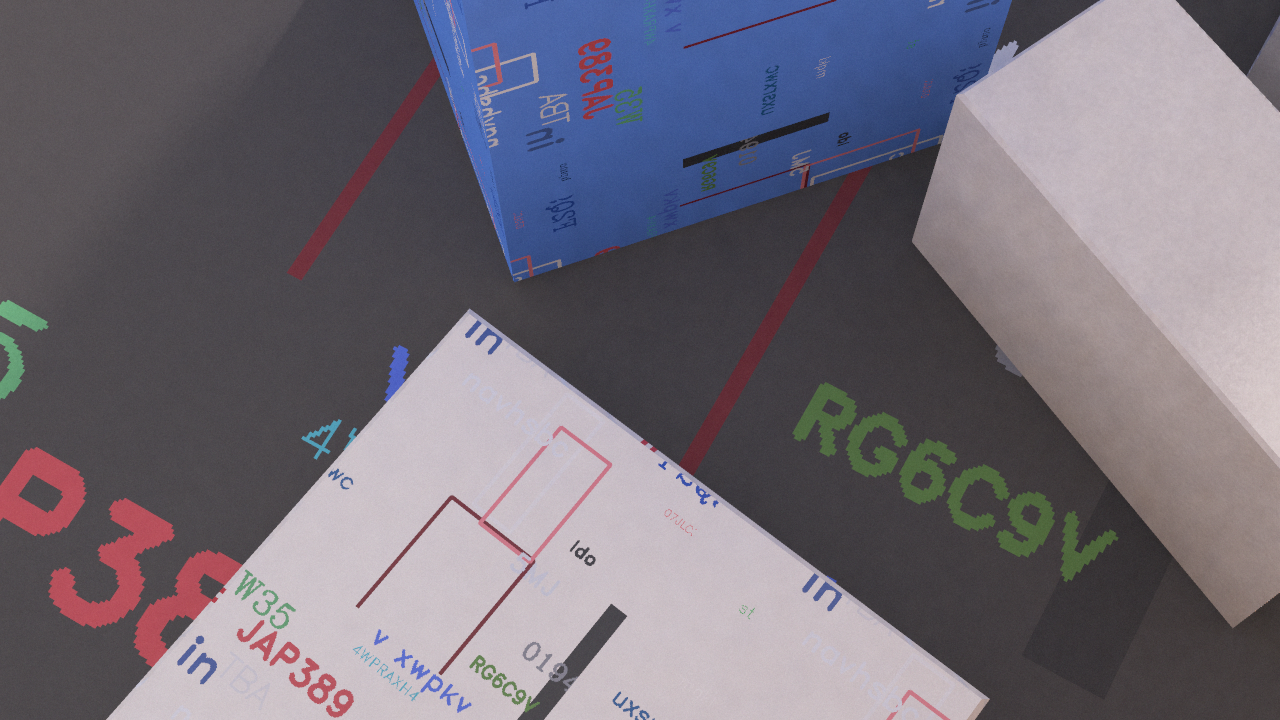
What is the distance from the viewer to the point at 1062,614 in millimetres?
263

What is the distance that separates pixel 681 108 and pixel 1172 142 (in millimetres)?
62

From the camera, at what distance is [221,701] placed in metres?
0.234

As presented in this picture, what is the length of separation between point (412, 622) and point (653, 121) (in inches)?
2.82

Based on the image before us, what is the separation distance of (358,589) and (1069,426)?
10.3 cm

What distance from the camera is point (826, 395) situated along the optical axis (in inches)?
10.82

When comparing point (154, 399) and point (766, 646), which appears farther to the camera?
point (154, 399)

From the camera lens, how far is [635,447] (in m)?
0.245

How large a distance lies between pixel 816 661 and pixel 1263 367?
2.53 inches

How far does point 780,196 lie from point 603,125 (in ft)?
0.161

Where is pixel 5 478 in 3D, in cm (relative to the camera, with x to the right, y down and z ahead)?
(-9.1, 1.7, 27.2)

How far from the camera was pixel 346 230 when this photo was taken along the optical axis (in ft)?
0.934

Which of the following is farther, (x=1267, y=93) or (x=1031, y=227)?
(x=1267, y=93)

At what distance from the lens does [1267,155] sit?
236mm

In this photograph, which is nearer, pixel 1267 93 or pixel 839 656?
pixel 839 656

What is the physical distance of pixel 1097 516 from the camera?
26.8 centimetres

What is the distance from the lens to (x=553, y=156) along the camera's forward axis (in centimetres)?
24.8

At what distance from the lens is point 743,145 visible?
265 mm

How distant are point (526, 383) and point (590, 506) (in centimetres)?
1.9

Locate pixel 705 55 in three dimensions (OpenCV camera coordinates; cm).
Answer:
(0.8, -3.8, 23.7)

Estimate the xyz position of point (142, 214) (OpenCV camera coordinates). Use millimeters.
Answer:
(-75, -22, 286)
